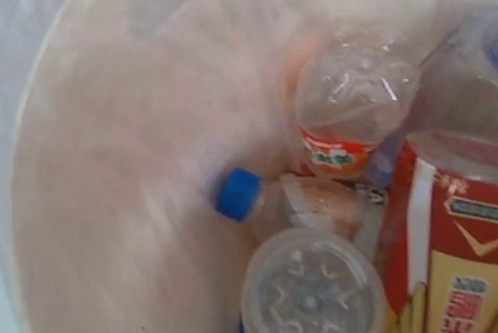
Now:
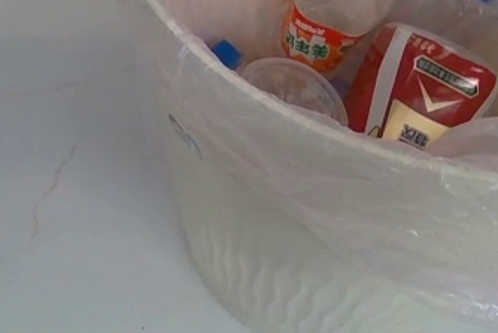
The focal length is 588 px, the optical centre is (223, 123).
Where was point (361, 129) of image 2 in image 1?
[403, 286]
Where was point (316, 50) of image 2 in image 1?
[339, 159]
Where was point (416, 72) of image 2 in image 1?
[452, 217]
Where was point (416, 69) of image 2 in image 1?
[451, 213]
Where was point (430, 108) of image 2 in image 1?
[480, 251]
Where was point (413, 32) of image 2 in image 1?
[437, 166]
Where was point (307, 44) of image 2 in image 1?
[328, 155]
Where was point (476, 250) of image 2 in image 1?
out of view
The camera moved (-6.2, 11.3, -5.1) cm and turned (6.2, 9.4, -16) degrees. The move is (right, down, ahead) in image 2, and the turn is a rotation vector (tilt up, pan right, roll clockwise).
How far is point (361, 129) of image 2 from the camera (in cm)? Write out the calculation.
In image 1: (403, 286)
Lens distortion: small
With the camera's turn undone = (403, 286) rotated by (-6.2, -9.4, 16) degrees = (247, 381)
Shift in y = 381 - 129 = 252 px
Pixels from centre = 381 - 123 = 258 px
Depth = (focal length × move down - pixels from centre × move ahead) / shift = (588 × 11.3 - 258 × (-5.1)) / 252 = (6644.4 - (-1315.8)) / 252 = 7960.2 / 252 = 31.6 cm
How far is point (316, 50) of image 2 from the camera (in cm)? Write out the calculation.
In image 1: (339, 159)
Lens distortion: small
With the camera's turn undone = (339, 159) rotated by (-6.2, -9.4, 16) degrees = (220, 239)
Shift in y = 239 - 50 = 189 px
Pixels from centre = 239 - 123 = 116 px
Depth = (focal length × move down - pixels from centre × move ahead) / shift = (588 × 11.3 - 116 × (-5.1)) / 189 = (6644.4 - (-591.6)) / 189 = 7236 / 189 = 38.3 cm
